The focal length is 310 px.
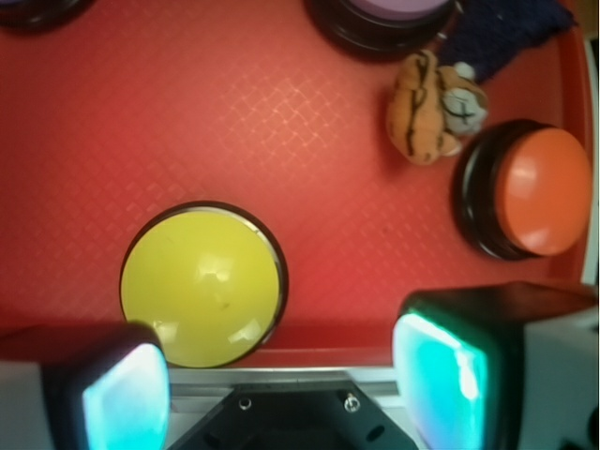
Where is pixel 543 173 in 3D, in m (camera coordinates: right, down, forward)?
(0.138, -0.030, 0.154)

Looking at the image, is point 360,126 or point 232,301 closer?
point 232,301

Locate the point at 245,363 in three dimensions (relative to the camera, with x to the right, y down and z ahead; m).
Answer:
(-0.022, 0.074, 0.169)

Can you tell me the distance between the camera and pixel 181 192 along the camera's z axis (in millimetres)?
165

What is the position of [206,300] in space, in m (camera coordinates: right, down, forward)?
(-0.034, 0.030, 0.132)

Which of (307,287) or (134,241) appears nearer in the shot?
(134,241)

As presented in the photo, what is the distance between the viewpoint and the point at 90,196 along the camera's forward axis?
0.161 metres

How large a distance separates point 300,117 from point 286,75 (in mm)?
24

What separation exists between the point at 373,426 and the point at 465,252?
0.117 m

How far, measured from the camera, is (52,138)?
15.5 cm

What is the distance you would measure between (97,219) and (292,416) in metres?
0.150

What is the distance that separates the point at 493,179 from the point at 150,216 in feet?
0.604

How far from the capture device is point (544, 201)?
0.156 m

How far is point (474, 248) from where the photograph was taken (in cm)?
18.9

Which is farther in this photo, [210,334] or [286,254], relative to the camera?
[286,254]

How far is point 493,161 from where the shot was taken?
16.0cm

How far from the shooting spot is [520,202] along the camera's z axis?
15.5cm

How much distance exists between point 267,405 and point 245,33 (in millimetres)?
199

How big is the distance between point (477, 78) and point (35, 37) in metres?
0.244

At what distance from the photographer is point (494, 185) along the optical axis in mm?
158

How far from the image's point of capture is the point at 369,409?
168mm
